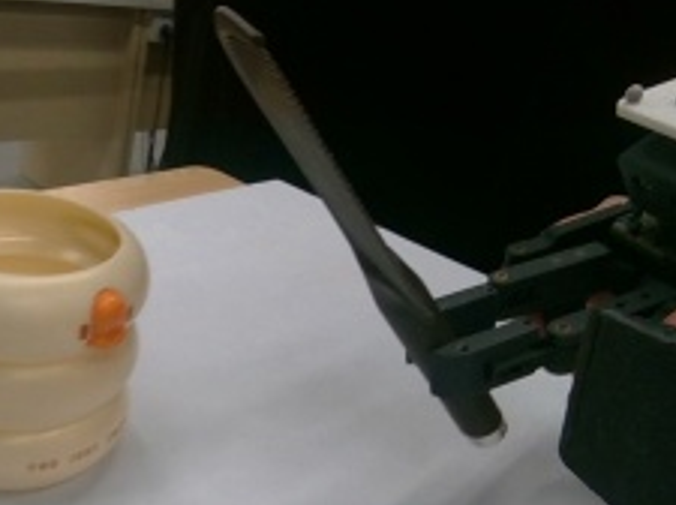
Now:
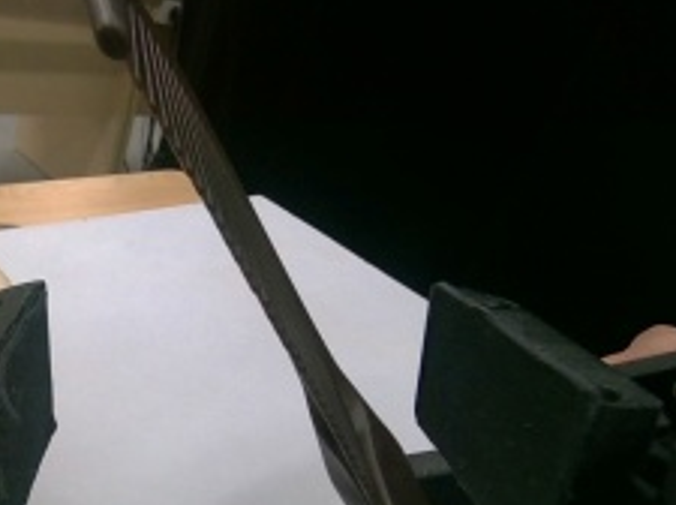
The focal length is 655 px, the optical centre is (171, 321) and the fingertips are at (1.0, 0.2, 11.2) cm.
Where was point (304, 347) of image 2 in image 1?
[356, 228]
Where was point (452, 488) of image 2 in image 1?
[465, 313]
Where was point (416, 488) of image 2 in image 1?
[440, 316]
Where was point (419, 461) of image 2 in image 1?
[441, 301]
